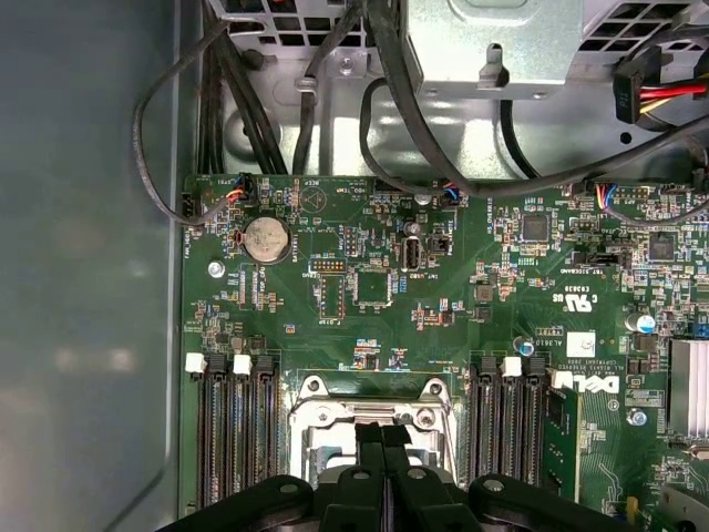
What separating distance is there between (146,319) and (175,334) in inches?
0.93

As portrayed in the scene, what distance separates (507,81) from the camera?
0.120m

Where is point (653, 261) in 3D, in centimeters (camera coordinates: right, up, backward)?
(13.7, 0.5, -19.9)

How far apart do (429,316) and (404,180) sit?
0.208 ft

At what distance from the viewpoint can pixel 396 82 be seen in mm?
130

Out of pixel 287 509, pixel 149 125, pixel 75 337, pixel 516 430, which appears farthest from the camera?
pixel 516 430

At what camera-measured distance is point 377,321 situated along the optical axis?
0.201 metres

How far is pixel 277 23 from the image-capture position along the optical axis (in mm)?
189

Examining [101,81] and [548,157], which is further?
[548,157]

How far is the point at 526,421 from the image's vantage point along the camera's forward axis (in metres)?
0.196

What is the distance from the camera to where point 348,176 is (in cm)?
20.1

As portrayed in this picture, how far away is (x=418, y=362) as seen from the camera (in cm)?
20.1

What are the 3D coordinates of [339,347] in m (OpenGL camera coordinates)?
(-0.007, -0.035, -0.202)

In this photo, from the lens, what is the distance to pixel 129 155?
0.160 meters

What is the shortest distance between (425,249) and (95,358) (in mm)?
137

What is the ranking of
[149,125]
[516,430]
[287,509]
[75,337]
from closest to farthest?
[287,509], [75,337], [149,125], [516,430]

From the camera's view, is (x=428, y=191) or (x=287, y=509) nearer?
(x=287, y=509)

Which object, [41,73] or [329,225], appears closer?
[41,73]

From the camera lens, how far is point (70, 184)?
0.417 feet

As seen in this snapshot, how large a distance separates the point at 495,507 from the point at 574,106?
0.624 feet

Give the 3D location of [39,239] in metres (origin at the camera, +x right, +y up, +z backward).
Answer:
(-0.084, 0.008, -0.115)

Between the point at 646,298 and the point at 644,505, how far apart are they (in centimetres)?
9.1

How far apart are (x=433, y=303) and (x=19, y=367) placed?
0.498ft
